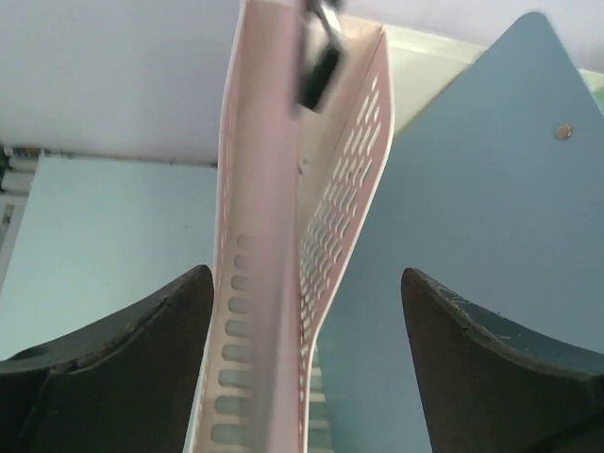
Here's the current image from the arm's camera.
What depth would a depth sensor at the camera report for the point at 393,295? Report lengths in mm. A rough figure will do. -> 299 mm
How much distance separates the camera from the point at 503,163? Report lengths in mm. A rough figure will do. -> 223 mm
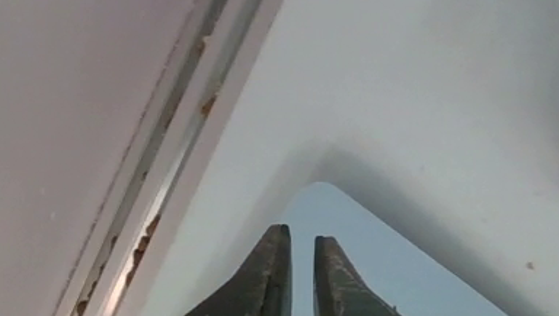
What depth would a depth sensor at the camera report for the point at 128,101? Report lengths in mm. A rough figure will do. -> 353 mm
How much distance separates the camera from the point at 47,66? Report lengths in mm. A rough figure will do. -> 297 mm
